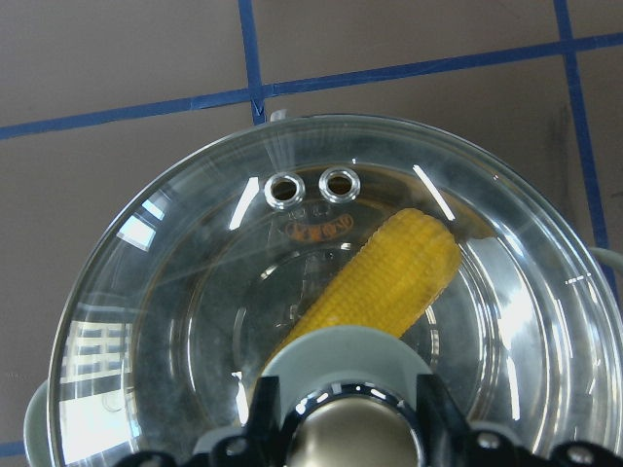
Is it the surface at [326, 354] or the lid seen at [174, 292] that's closer to the camera?
The nearer one is the surface at [326, 354].
Is it the surface at [178, 223] or the surface at [226, 32] that's closer to the camera?
The nearer one is the surface at [178, 223].
Camera distance of the surface at [235, 124]?
34.3cm from the camera.
